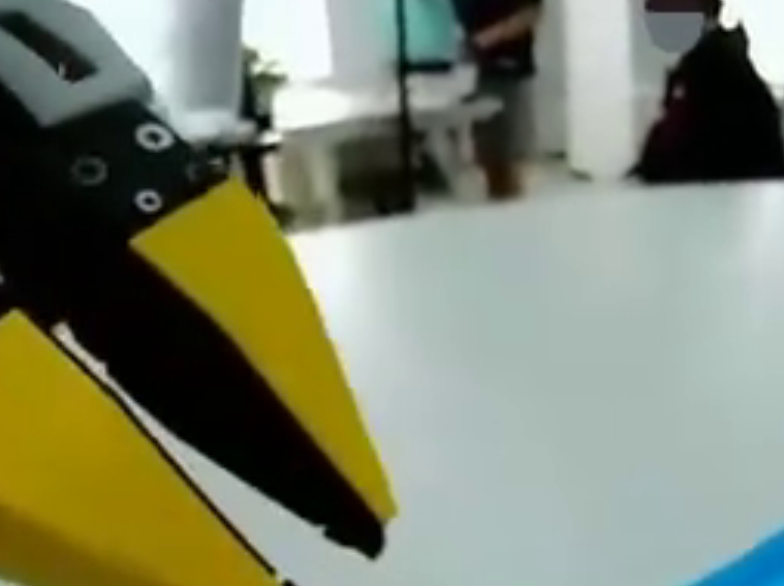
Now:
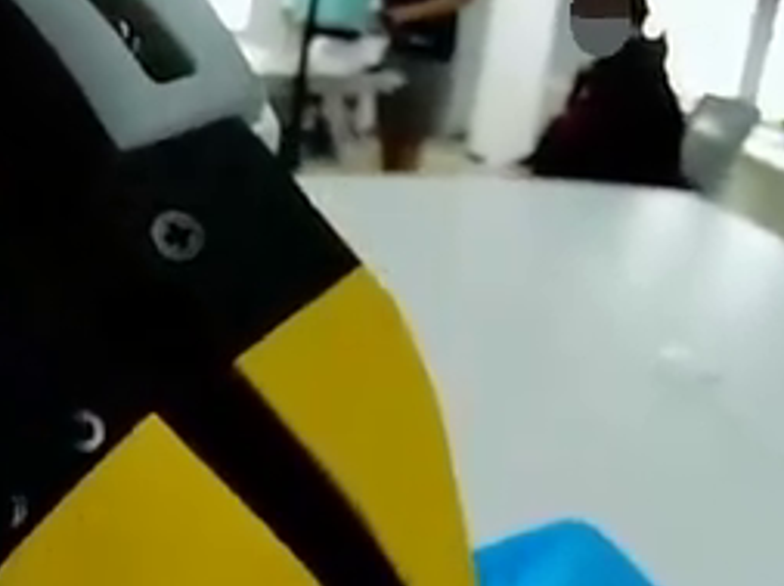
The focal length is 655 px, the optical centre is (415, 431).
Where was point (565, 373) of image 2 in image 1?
[756, 373]
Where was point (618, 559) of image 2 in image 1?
out of view
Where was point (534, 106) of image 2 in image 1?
[628, 115]
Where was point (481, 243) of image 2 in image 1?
[639, 256]
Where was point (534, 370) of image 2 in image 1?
[728, 373]
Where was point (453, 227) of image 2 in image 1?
[608, 244]
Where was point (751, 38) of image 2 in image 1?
out of view
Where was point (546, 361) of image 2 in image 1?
[736, 363]
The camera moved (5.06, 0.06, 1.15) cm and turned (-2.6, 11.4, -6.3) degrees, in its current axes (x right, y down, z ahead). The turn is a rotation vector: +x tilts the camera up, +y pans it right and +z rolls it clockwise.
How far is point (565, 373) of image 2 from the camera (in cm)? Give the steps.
Same point in image 1: (756, 373)
Lens distortion: too large to triangulate
Estimated depth: about 41.2 cm
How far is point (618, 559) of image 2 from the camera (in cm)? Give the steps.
Same point in image 1: out of view, so can't triangulate
Estimated depth: about 19.9 cm
